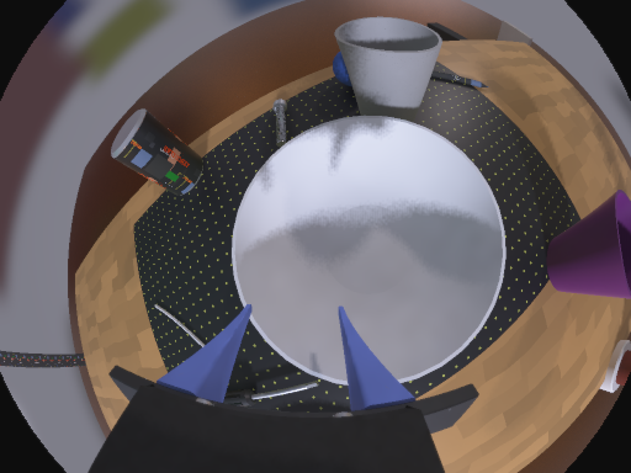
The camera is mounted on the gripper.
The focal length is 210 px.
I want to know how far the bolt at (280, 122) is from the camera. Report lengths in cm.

22.7 cm

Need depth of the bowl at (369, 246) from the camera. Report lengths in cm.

17.9 cm

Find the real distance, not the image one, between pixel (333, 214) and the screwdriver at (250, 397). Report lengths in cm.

19.5 cm

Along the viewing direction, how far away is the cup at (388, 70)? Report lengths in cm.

12.0 cm

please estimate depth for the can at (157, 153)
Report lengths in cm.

17.8 cm

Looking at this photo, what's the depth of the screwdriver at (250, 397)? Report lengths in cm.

15.8 cm

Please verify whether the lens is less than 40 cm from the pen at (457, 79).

yes

